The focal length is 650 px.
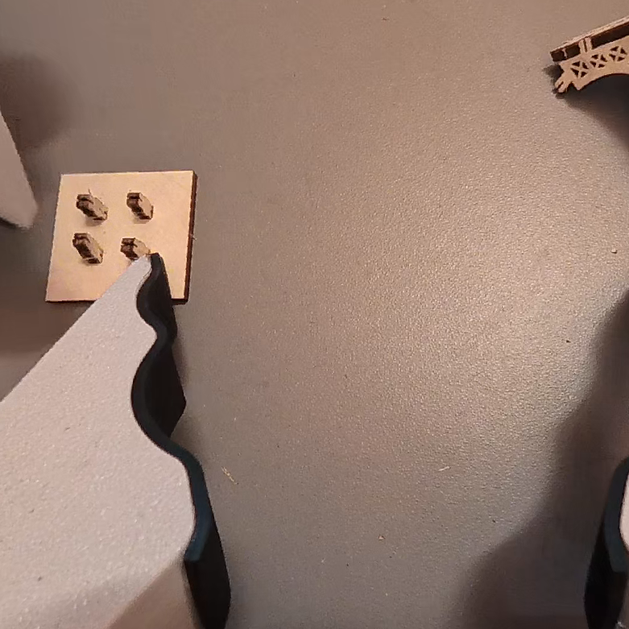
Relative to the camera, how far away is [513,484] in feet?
0.44

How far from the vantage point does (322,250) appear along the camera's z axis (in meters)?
0.15

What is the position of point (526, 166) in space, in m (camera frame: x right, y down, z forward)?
(0.053, -0.036, 0.152)

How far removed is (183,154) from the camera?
167mm

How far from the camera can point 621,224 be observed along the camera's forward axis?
0.473ft

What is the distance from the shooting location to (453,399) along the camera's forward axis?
0.463 feet

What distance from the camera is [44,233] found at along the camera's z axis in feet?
0.55

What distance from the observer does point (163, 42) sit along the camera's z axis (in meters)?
0.18

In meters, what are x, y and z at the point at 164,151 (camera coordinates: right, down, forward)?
(-0.035, -0.041, 0.168)

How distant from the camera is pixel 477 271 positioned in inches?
5.80

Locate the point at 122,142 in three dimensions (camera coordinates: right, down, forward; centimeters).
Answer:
(-4.6, -4.3, 17.0)

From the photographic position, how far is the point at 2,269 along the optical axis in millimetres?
166
